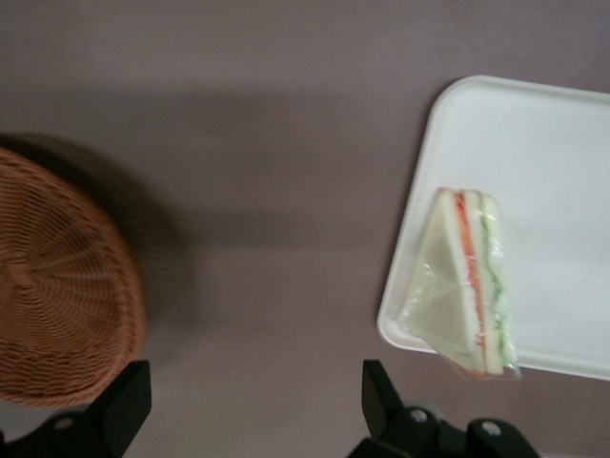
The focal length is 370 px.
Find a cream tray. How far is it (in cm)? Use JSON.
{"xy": [542, 152], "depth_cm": 30.8}
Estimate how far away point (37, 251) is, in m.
0.36
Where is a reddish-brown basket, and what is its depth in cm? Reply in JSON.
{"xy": [57, 295], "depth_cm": 38.6}
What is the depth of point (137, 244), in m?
0.37
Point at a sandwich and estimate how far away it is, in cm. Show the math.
Position in the image: (467, 287)
Edge pixels: (439, 190), (462, 369)
Apparent size = √((462 - 439)² + (369 - 190)²) = 180 px
Real size ≈ 14.9 cm
Distance from the camera = focal length · real size / apparent size = 370 · 14.9 / 180 = 30.6 cm
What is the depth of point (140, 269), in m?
0.39
